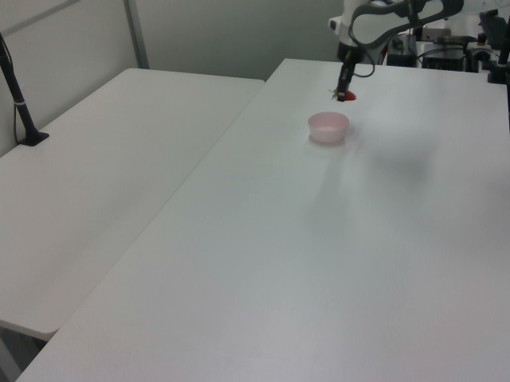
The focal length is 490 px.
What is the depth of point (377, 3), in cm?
109.7
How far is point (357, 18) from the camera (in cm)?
110.3
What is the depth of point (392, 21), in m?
1.059
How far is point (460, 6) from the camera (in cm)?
97.6
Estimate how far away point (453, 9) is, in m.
0.984
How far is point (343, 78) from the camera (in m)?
1.297
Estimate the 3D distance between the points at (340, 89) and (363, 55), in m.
0.109
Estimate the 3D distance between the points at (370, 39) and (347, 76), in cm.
22.4
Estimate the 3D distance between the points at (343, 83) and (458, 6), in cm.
38.5
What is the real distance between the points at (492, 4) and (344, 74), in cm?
41.3
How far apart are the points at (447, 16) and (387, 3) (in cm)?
15.6
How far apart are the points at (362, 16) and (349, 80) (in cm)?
26.4
